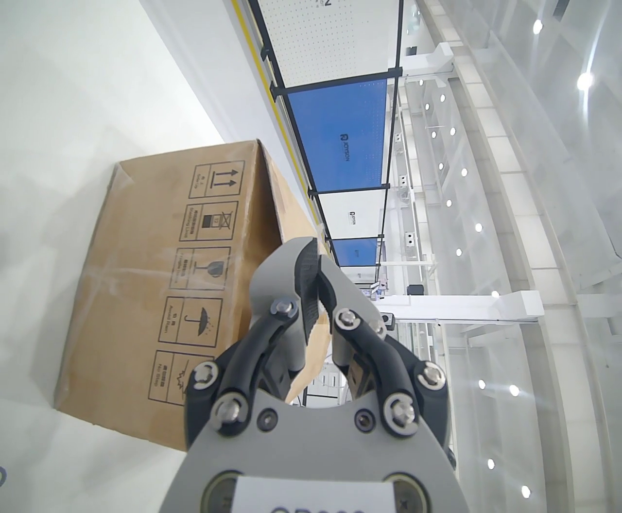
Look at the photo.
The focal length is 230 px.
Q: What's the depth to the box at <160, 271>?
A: 18.0cm.
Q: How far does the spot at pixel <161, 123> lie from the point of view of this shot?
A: 28.4cm.
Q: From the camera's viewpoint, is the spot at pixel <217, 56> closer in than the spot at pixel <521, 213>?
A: Yes.
